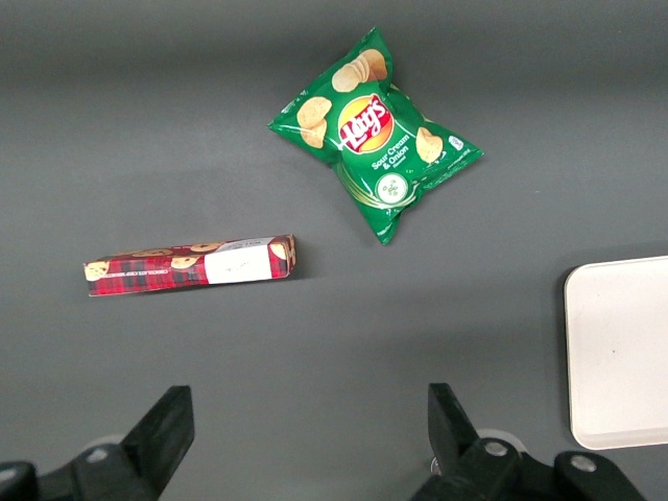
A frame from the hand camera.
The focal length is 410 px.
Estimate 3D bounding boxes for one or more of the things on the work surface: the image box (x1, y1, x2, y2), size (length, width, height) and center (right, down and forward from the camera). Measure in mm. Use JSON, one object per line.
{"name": "green chip bag", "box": [268, 28, 482, 244], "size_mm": [196, 158, 76], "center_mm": [50, -134, 493]}
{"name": "red cookie box", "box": [84, 235, 295, 296], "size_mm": [240, 47, 87], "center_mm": [-166, 15, 505]}

